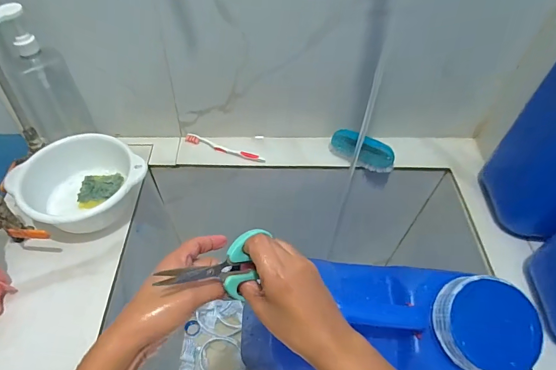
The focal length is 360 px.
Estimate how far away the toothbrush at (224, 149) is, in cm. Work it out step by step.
Edges: (185, 136), (265, 160)
Real span across the view ≈ 17.0 cm
Apparent span = √((265 - 185)² + (160 - 136)²) = 84 px
Depth = focal length · real span / apparent span = 360 · 17.0 / 84 = 72.9 cm
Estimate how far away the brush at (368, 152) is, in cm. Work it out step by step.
Edges: (331, 138), (393, 163)
Real span across the view ≈ 12.8 cm
Apparent span = √((393 - 331)² + (163 - 138)²) = 67 px
Depth = focal length · real span / apparent span = 360 · 12.8 / 67 = 68.8 cm
